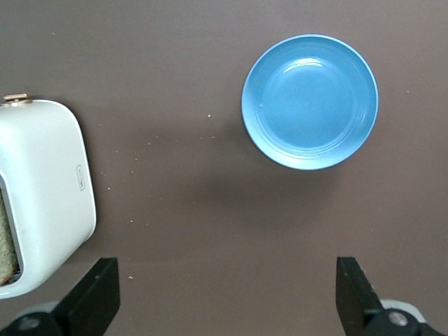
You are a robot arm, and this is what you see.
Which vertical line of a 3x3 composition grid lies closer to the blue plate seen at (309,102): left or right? right
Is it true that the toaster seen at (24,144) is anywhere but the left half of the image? no
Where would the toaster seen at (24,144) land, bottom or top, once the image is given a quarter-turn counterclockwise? bottom
